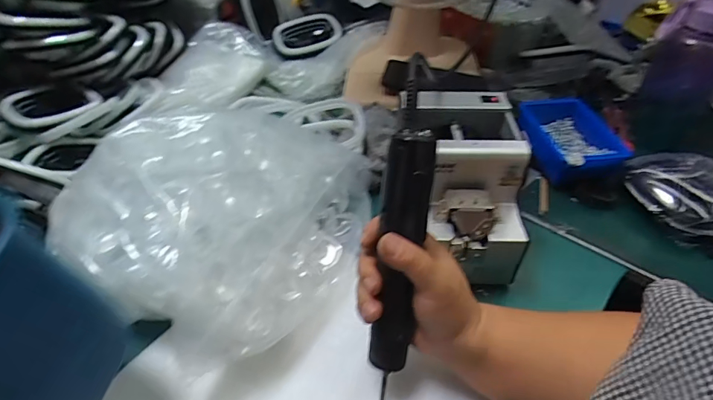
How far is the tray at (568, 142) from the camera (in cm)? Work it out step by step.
Edges: (531, 150), (633, 151)
True span ≈ 15.0 cm
Span in pixels = √((633 − 531)² + (151 − 150)²) = 102 px
Focal length ≈ 430 px
Distance from the camera = focal length × true span / span in pixels = 430 × 15.0 / 102 = 63.2 cm
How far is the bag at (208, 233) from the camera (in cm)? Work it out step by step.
Edges: (49, 211), (371, 211)
True span ≈ 34.7 cm
Span in pixels = 371 − 49 = 322 px
Distance from the camera = focal length × true span / span in pixels = 430 × 34.7 / 322 = 46.3 cm
